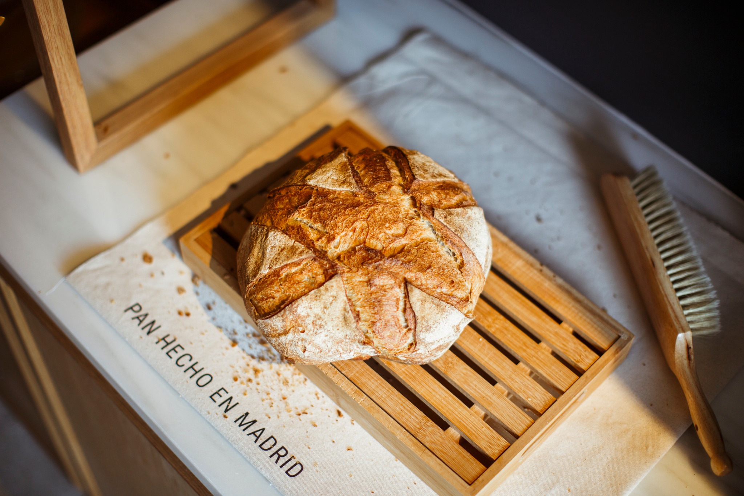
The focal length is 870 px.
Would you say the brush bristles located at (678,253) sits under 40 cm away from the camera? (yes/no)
no

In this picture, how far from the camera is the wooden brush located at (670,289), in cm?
85.2

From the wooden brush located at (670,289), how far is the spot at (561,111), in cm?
28.1

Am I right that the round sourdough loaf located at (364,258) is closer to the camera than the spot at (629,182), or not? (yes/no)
yes

